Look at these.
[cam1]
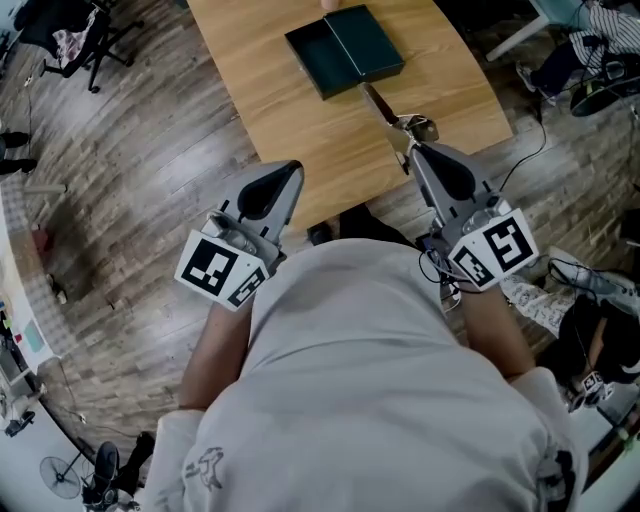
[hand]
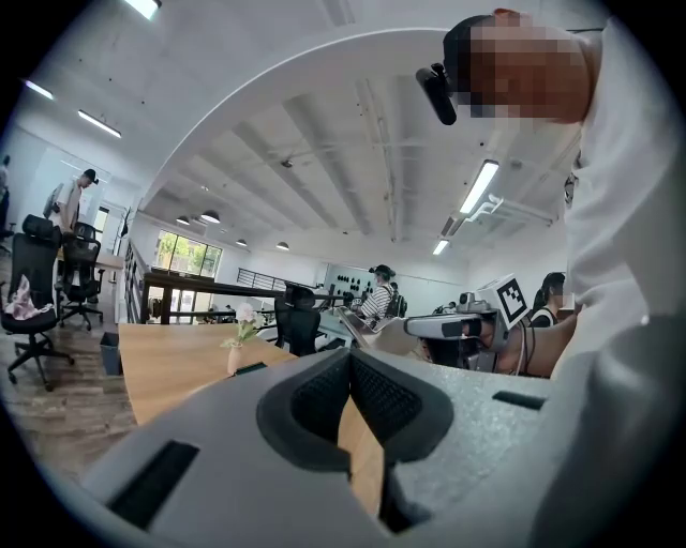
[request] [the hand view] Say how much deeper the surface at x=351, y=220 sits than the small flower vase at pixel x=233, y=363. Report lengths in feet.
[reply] 16.1
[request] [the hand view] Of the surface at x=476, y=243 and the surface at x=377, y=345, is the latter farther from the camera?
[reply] no
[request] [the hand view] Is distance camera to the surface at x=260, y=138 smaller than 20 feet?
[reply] yes
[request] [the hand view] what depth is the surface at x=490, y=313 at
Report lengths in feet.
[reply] 0.6
